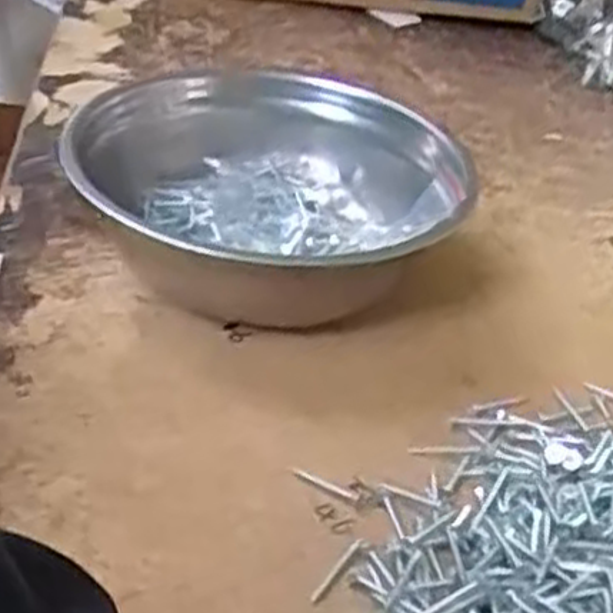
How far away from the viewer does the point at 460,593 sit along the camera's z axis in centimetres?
36.8

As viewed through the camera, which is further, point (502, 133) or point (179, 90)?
point (502, 133)

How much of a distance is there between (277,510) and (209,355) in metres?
0.099

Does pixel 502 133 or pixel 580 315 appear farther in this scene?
pixel 502 133

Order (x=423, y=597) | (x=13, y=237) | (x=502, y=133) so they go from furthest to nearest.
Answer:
1. (x=502, y=133)
2. (x=13, y=237)
3. (x=423, y=597)

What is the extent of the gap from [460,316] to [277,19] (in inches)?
17.10

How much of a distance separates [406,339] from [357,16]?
1.548 ft

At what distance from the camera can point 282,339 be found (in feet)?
1.637

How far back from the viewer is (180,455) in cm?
42.9

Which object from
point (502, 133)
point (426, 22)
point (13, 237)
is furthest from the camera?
point (426, 22)

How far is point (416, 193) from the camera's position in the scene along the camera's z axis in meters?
0.568

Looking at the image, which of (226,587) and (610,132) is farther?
(610,132)

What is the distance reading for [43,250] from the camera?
1.730 feet

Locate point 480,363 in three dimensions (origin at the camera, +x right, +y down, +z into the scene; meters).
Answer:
(0.085, 0.028, 0.503)

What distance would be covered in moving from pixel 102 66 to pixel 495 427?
1.424 feet

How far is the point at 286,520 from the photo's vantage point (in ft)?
1.343

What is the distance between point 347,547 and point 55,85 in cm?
44.5

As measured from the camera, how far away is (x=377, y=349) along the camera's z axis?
500 millimetres

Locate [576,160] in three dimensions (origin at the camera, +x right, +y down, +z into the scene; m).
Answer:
(0.183, -0.099, 0.709)

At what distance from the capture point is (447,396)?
477 mm

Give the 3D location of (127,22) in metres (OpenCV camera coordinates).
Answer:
(-0.142, -0.226, 0.816)

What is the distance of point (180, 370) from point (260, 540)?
10.4 centimetres

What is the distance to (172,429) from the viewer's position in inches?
17.36
